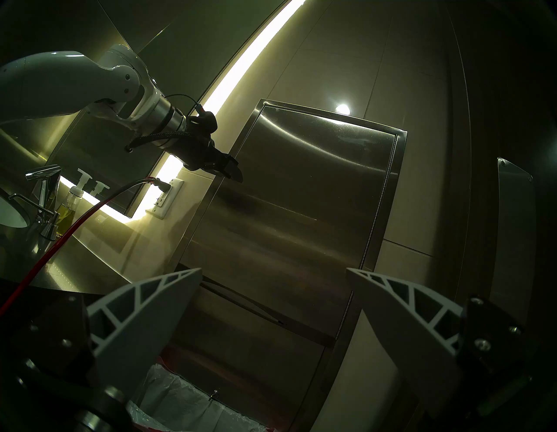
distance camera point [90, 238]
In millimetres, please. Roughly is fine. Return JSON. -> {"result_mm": 574}
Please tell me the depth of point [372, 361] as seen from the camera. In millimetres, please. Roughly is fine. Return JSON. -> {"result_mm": 369}
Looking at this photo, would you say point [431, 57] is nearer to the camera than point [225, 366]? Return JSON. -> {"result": false}
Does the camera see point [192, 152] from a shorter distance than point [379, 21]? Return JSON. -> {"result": true}
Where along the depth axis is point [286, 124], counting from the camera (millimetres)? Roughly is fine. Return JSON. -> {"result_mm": 585}
